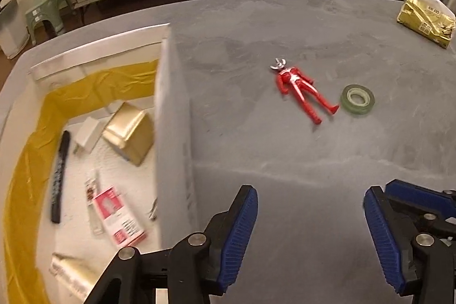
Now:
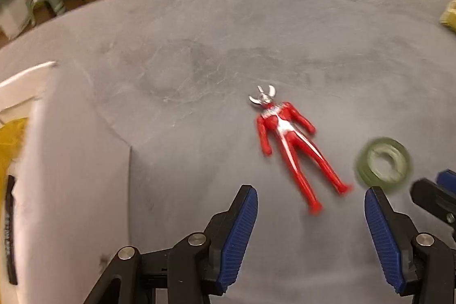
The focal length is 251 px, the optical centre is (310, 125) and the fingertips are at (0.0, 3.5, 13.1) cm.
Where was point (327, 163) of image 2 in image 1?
[321, 95]
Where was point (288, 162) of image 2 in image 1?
[298, 97]
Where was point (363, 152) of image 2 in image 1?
[343, 92]
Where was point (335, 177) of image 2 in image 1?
[327, 104]
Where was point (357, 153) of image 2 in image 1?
[340, 93]
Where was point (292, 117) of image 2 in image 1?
[298, 74]
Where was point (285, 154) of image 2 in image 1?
[296, 93]
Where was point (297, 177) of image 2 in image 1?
[305, 105]
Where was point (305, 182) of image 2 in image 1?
[310, 107]
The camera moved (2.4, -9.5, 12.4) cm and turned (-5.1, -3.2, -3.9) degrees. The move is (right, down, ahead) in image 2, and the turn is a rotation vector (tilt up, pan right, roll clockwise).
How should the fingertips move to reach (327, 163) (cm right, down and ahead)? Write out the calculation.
In image 1: (321, 95)
Lens distortion: small
With the camera's turn undone = (321, 95) rotated by (5.1, 3.2, 3.9) degrees = (338, 73)
Shift in y = 73 − 163 = -90 px
Pixels from centre = 73 − 125 = -52 px
Depth = (focal length × move down − pixels from centre × move ahead) ÷ shift = (251 × (-9.5) − (-52) × 12.4) ÷ (-90) = (-2384.5 − (-644.8)) ÷ (-90) = -1739.7 ÷ (-90) = 19.3 cm
Right of the camera = (x − centre x) × depth ÷ focal length = (327 − 310) × 19.3 ÷ 251 = 1.3 cm
Down from the camera = (y − centre y) × depth ÷ focal length = (163 − 125) × 19.3 ÷ 251 = 2.9 cm
From the fingertips = (right, down, depth) − fingertips = (1.3, 2.9, 19.3) − (0.0, 3.5, 13.1) = (1.3, -0.6, 6.2) cm
Between the fingers? no
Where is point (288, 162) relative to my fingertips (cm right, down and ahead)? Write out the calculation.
In image 1: (298, 97)
Lens distortion: small
With the camera's turn undone = (298, 97) rotated by (5.1, 3.2, 3.9) degrees = (315, 74)
Shift in y = 74 − 162 = -88 px
Pixels from centre = 74 − 125 = -51 px
Depth = (focal length × move down − pixels from centre × move ahead) ÷ shift = (251 × (-9.5) − (-51) × 12.4) ÷ (-88) = (-2384.5 − (-632.4)) ÷ (-88) = -1752.1 ÷ (-88) = 19.9 cm
Right of the camera = (x − centre x) × depth ÷ focal length = (288 − 310) × 19.9 ÷ 251 = -1.7 cm
Down from the camera = (y − centre y) × depth ÷ focal length = (162 − 125) × 19.9 ÷ 251 = 2.9 cm
From the fingertips = (right, down, depth) − fingertips = (-1.7, 2.9, 19.9) − (0.0, 3.5, 13.1) = (-1.7, -0.6, 6.8) cm
Between the fingers? no
